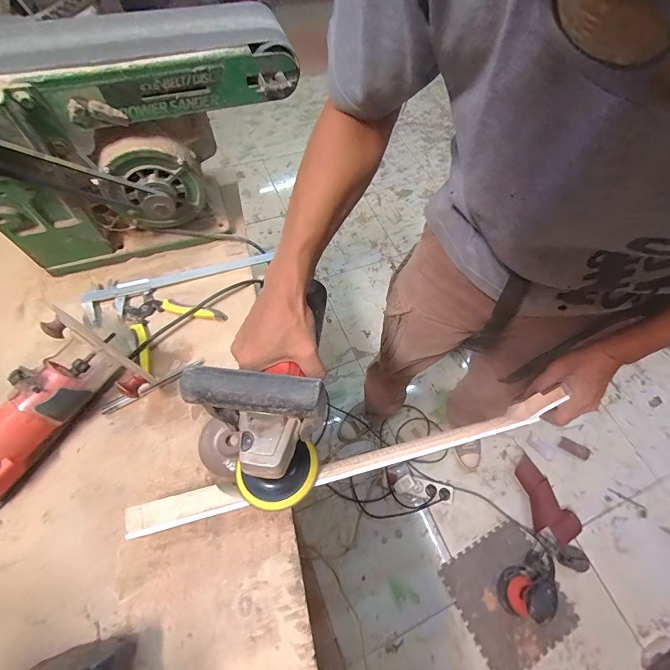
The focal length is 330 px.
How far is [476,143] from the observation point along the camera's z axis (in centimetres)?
27.4

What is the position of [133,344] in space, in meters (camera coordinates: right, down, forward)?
(-0.312, 0.016, 0.520)

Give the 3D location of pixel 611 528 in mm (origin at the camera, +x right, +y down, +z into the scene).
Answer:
(887, 622, 1074)

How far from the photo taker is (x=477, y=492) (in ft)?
3.633

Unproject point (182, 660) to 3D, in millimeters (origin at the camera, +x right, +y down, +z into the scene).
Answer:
(-165, 351, 361)

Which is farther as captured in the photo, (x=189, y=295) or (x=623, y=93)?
(x=189, y=295)

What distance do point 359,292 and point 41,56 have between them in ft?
3.752

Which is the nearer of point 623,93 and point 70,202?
point 623,93

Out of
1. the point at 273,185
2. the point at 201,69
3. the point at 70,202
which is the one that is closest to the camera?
the point at 201,69

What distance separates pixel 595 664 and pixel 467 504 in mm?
488

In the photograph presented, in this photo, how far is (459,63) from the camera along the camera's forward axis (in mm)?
240

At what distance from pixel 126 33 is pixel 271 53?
166 mm

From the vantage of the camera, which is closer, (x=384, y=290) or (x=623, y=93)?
(x=623, y=93)

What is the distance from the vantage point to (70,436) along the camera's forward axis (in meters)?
0.453

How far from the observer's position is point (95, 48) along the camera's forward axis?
375 millimetres

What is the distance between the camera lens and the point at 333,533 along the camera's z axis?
100.6 cm

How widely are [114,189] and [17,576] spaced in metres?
0.494

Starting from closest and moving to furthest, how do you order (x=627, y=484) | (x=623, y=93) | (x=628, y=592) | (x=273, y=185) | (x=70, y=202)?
(x=623, y=93)
(x=70, y=202)
(x=628, y=592)
(x=627, y=484)
(x=273, y=185)

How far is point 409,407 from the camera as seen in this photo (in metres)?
1.220

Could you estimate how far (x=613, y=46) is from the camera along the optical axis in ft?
0.546

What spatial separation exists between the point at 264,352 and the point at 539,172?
28.7 cm

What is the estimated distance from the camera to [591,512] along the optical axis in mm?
1094

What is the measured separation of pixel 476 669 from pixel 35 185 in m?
1.427
